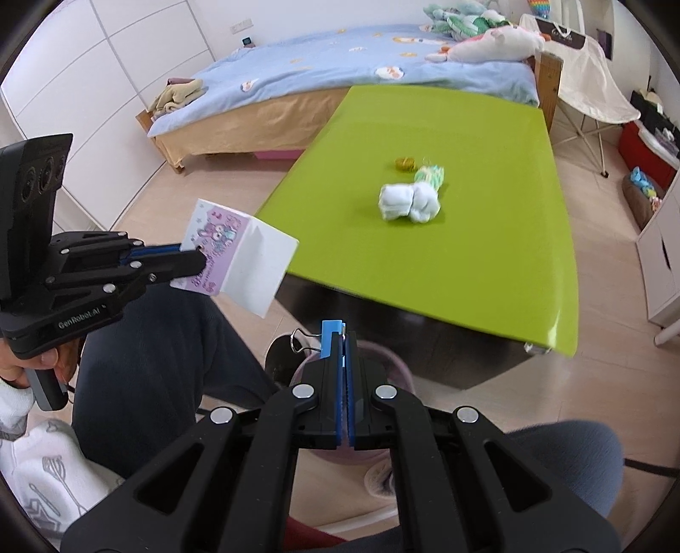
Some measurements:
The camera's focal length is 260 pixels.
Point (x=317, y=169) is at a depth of 40.0 cm.
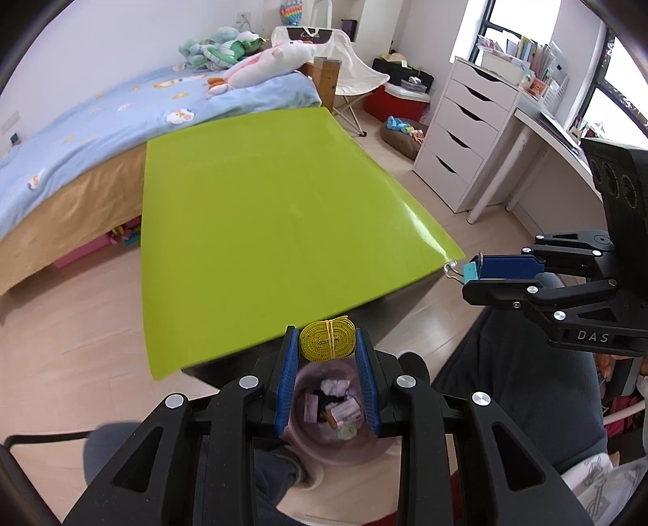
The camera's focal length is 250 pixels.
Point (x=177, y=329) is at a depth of 23.5 cm.
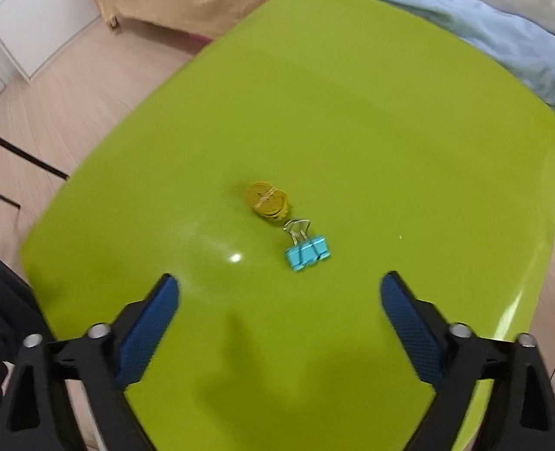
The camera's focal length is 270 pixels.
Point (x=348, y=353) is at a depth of 15.2 cm.
